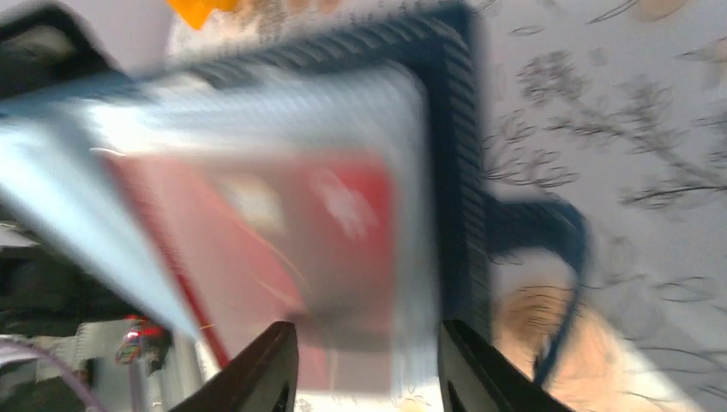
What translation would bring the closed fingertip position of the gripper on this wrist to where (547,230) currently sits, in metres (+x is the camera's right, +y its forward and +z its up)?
(0.056, 0.022, 0.027)

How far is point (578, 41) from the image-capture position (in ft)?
0.376

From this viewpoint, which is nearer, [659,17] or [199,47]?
[659,17]

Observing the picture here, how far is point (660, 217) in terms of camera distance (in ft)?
0.315

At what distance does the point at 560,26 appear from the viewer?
0.391ft

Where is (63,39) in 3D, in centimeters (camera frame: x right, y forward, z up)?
(-12.6, 15.2, 7.1)

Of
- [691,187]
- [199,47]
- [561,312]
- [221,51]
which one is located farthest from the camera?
[199,47]

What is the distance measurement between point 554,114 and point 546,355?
0.077m

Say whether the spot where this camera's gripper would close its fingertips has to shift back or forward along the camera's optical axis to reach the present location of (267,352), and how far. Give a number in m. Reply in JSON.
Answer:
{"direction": "back", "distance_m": 0.021}

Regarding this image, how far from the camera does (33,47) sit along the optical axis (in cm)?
14.6

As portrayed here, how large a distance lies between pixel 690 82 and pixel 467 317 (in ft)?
0.313

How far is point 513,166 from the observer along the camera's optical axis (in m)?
0.127

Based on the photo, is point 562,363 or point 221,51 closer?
point 562,363

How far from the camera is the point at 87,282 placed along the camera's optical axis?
16.23 inches

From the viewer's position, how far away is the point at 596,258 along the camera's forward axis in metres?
0.106

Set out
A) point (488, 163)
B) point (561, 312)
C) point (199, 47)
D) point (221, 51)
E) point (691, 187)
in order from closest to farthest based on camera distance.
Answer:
point (691, 187) → point (561, 312) → point (488, 163) → point (221, 51) → point (199, 47)

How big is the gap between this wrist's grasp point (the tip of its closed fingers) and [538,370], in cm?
5.9

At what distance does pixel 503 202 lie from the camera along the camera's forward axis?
0.424ft

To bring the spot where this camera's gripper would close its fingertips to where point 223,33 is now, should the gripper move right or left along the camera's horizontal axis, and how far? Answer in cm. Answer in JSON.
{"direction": "left", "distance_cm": 14.1}

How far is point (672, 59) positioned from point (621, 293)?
0.209 ft

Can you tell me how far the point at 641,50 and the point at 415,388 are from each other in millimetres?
139

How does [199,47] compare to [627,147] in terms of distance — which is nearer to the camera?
[627,147]

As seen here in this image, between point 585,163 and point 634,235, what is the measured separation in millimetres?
25

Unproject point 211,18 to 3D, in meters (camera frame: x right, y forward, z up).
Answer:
(-0.166, 0.393, 0.205)

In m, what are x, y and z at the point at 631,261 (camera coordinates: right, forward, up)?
(0.073, 0.100, -0.014)

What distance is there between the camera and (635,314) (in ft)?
0.322

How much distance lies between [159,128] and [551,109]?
0.375ft
